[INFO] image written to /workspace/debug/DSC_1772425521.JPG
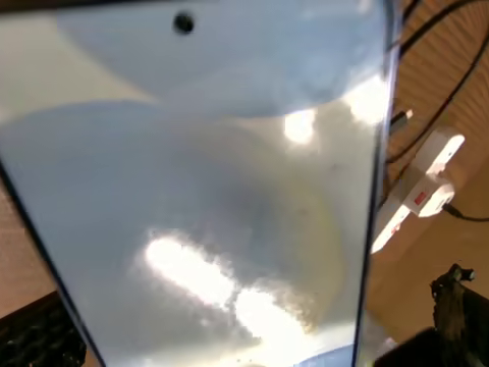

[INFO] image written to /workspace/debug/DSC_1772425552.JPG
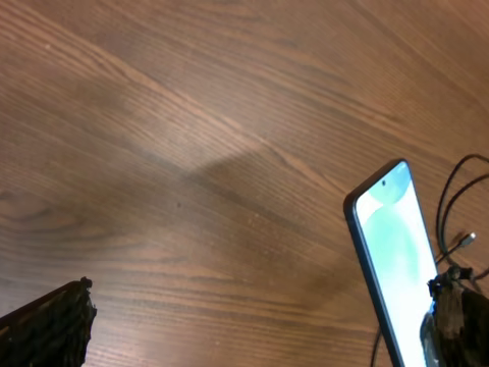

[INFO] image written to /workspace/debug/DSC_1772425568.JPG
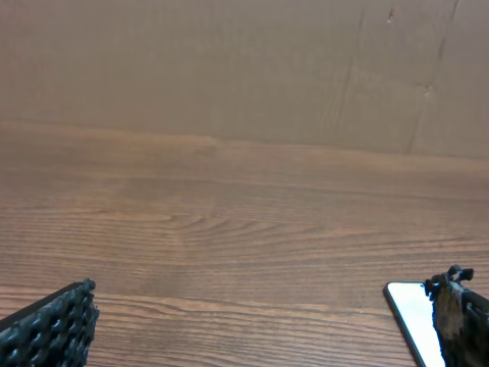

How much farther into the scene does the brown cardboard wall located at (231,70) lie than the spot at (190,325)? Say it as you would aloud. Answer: Twelve inches.
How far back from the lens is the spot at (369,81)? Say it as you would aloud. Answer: Twenty-two inches.
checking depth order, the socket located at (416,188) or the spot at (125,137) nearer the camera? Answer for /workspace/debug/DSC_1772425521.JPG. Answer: The spot at (125,137).
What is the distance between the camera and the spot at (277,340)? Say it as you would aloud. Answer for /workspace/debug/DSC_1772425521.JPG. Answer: Four inches.
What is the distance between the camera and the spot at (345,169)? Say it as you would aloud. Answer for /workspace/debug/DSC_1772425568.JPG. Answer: Twenty-one inches.
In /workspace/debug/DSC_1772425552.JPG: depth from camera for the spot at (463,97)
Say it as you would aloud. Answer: Nineteen inches.
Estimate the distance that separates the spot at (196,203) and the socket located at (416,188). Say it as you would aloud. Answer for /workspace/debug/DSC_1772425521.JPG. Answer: Sixteen inches.
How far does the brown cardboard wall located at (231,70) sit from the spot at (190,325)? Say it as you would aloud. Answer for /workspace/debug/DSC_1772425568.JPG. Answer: Seventeen inches.
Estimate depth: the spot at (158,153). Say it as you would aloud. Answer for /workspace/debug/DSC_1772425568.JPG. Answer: Twenty-one inches.
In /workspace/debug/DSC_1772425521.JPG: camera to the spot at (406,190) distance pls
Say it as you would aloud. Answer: Seventeen inches.
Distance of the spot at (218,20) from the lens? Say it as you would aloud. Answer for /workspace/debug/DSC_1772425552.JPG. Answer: Fourteen inches.
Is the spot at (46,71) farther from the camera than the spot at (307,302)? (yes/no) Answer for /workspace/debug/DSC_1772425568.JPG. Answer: Yes.
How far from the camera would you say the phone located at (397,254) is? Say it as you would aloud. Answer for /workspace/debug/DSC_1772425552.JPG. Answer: Eight inches.
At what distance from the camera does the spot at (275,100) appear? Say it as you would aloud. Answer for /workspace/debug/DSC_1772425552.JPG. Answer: Fifteen inches.
